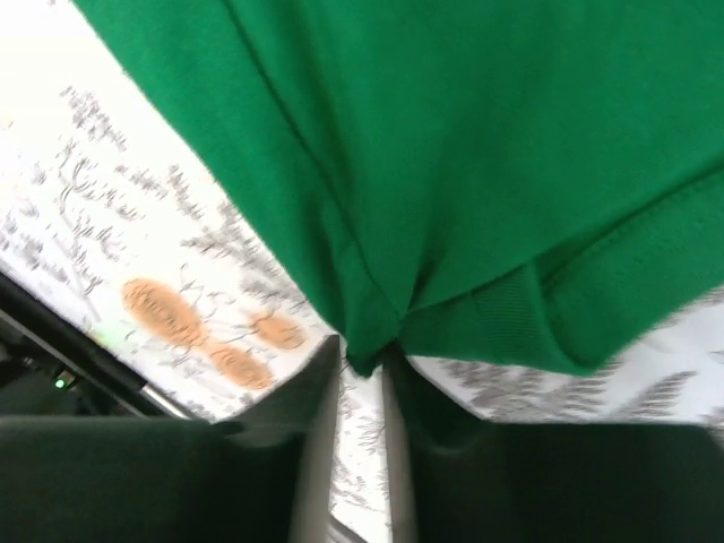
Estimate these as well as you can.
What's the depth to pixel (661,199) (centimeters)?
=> 9.6 centimeters.
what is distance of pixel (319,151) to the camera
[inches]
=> About 4.6 inches.
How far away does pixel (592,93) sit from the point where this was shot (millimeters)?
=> Depth: 88 millimeters.
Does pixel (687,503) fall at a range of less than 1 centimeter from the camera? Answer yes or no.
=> No
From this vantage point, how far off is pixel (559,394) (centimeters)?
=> I'd say 14.6 centimeters.
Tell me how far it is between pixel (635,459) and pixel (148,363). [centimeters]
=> roughly 24.0 centimeters
